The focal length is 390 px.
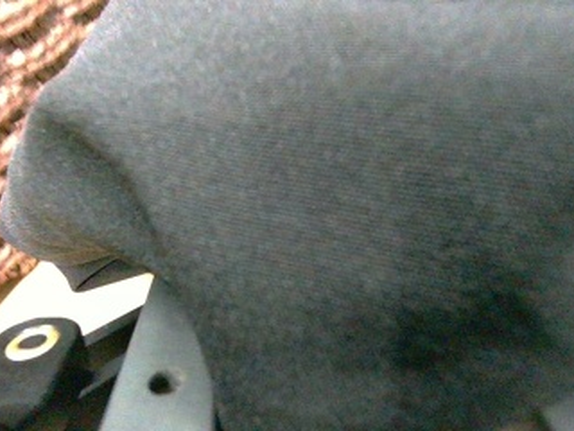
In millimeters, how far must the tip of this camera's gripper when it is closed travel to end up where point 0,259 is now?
126

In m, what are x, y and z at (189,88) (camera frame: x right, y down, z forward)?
(-0.016, -0.021, 0.063)

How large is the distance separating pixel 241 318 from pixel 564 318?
0.05 m

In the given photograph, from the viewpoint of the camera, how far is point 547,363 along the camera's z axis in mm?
55

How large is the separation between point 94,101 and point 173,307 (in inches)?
1.57

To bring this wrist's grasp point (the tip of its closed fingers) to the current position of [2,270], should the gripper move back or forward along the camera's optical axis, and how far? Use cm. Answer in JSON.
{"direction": "forward", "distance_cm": 4.2}

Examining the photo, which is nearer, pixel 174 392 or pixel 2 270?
pixel 174 392

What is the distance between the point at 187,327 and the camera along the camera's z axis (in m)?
0.07

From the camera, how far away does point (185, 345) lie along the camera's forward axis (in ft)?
0.23

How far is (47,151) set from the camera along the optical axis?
2.92 inches

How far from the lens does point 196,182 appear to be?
0.06m

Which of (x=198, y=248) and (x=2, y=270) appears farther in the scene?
(x=2, y=270)

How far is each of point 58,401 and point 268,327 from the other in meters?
0.04

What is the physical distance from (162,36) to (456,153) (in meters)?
0.05

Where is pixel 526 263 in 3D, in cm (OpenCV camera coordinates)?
(3.3, 0.7, 5.3)

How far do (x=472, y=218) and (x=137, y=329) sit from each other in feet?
0.20

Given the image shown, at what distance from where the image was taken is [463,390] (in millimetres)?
57

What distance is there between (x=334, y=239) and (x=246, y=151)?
0.02 m

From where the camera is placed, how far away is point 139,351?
67mm

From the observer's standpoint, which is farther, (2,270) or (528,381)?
(2,270)

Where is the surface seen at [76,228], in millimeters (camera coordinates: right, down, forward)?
(-42, 3, 78)

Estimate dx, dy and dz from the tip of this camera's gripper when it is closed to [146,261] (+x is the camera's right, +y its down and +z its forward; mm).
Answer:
(-31, 13, -36)

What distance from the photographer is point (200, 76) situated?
63 millimetres

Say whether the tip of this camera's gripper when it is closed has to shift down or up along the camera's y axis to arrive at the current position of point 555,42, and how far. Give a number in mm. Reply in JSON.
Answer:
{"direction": "up", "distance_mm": 18}

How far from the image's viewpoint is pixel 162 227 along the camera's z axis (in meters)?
0.06
